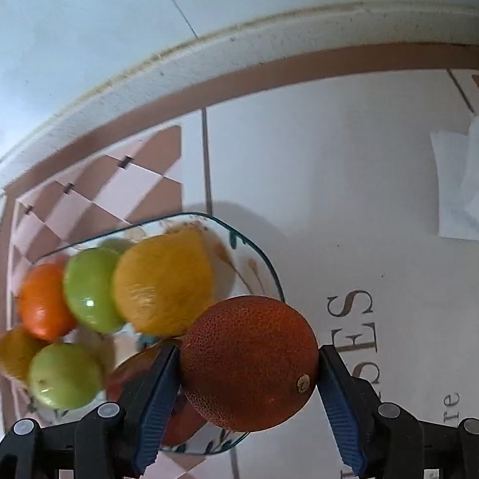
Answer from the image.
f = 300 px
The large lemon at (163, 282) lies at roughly 152 mm from the camera.
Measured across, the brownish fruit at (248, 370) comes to 50 mm.
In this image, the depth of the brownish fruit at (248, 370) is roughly 98 mm.
